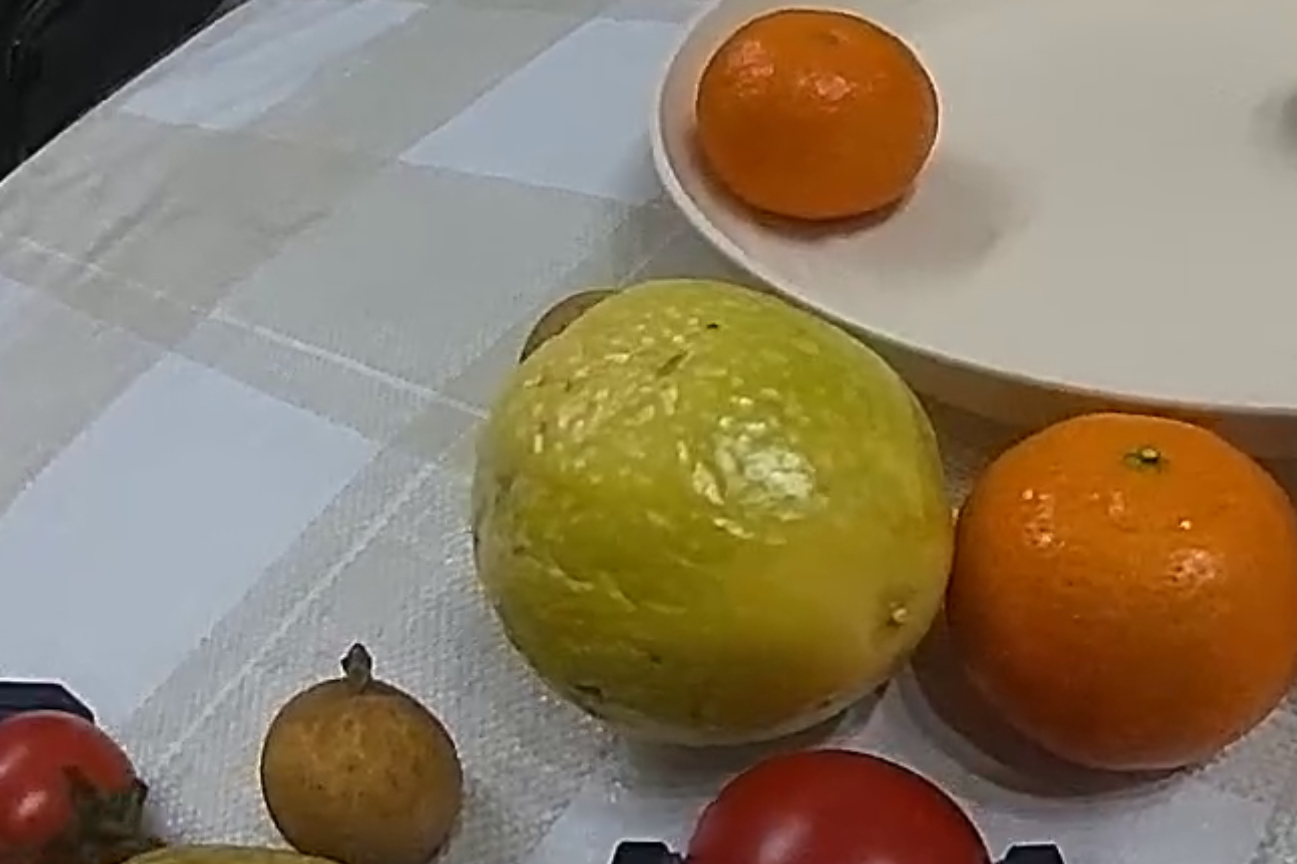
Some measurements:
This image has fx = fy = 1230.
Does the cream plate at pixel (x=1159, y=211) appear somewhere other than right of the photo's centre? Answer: no
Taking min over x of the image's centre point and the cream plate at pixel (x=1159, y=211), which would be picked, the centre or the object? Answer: the centre
